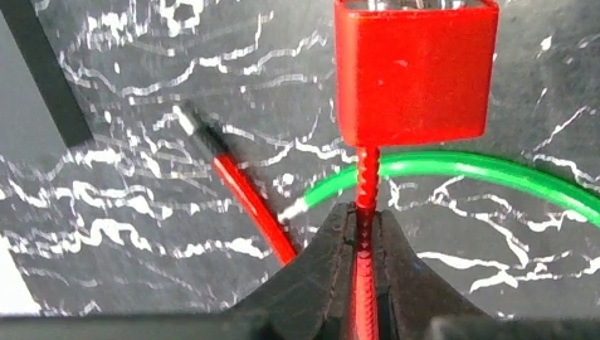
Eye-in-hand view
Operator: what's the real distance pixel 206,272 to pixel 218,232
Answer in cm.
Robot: 5 cm.
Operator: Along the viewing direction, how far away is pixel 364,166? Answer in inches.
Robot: 5 in.
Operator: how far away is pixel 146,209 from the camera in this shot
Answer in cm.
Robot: 49 cm.
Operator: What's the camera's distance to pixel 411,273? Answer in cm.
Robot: 9 cm.
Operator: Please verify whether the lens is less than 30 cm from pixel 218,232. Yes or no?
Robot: No.
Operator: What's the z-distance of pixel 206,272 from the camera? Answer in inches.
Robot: 19 in.
